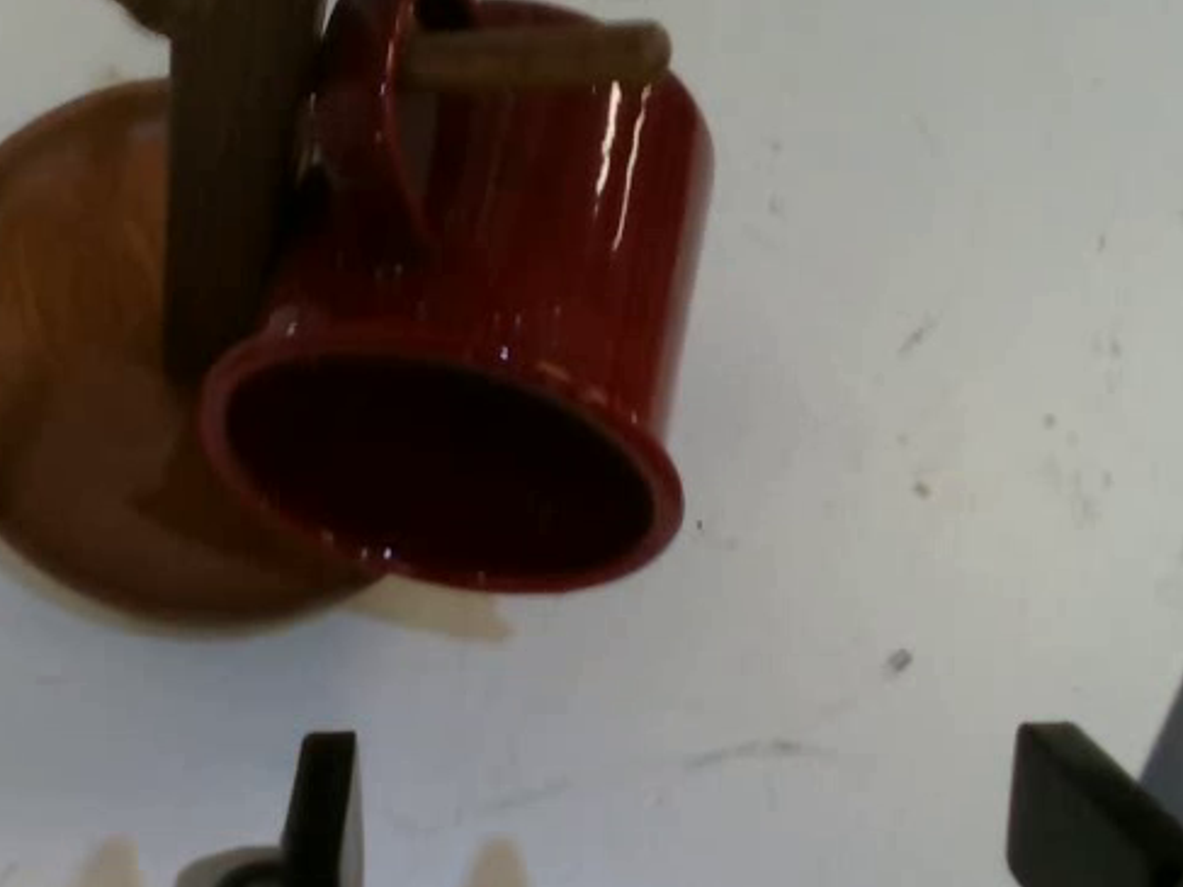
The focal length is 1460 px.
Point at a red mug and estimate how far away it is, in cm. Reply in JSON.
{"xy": [472, 351], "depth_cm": 25.6}
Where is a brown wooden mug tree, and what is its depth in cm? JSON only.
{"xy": [98, 402], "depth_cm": 36.6}
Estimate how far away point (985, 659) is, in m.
0.396
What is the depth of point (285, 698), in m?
0.365
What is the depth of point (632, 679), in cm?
38.0
